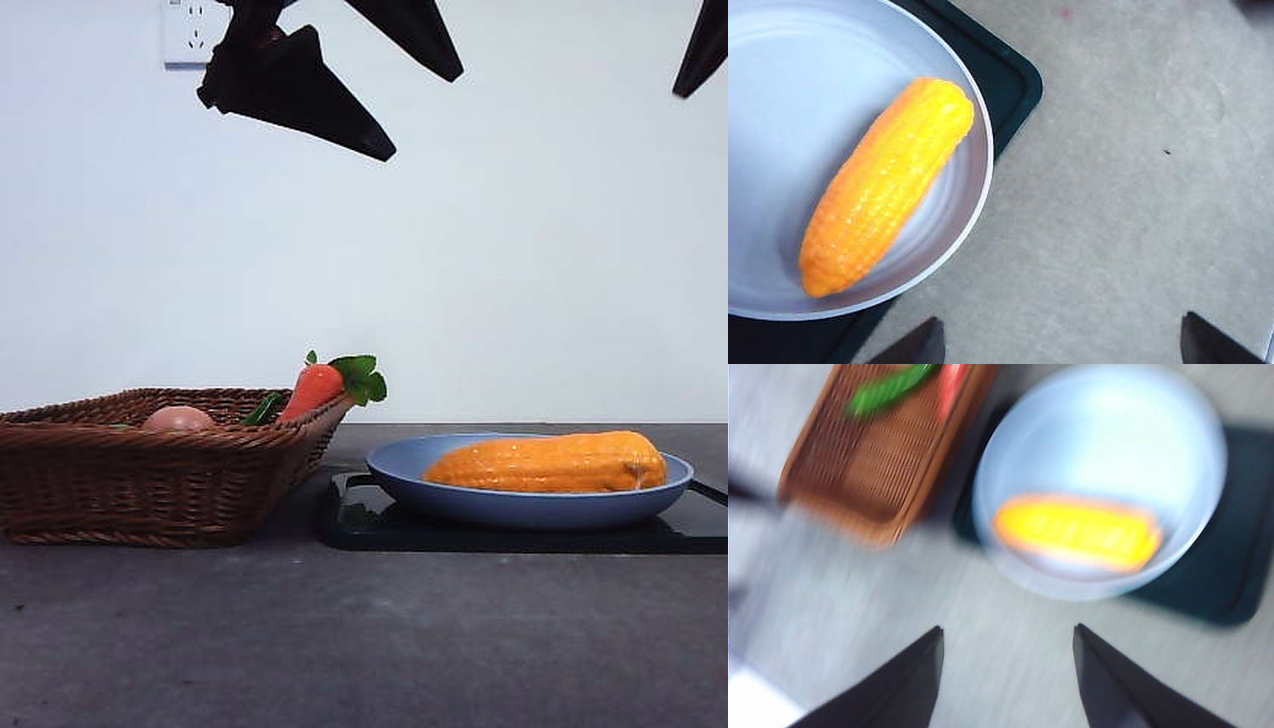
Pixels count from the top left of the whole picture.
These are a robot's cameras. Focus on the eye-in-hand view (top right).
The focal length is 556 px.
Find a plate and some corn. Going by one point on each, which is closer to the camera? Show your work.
Plate: pixel (735, 61), depth ≈ 32.5 cm
Corn: pixel (885, 182), depth ≈ 28.9 cm
Depths: 28.9 < 32.5
Answer: corn
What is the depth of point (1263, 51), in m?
0.509
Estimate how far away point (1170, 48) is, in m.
0.468
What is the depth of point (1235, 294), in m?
0.402
